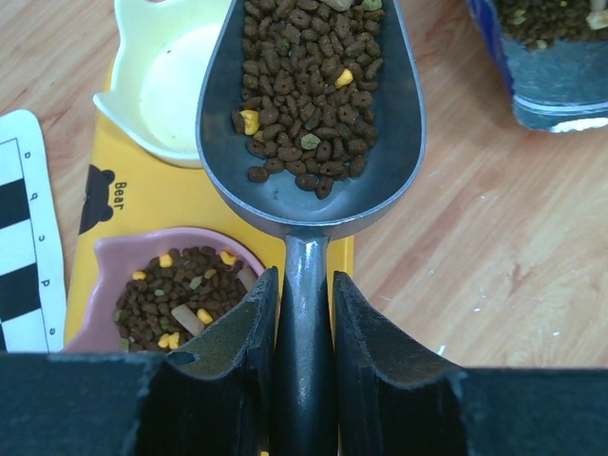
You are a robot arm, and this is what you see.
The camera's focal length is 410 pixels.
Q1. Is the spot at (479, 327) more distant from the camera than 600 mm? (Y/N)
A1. N

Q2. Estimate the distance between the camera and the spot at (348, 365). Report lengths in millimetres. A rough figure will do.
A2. approx. 93 mm

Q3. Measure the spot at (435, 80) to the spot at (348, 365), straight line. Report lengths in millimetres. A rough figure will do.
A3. approx. 291 mm

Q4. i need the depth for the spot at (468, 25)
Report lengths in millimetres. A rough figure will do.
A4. approx. 333 mm

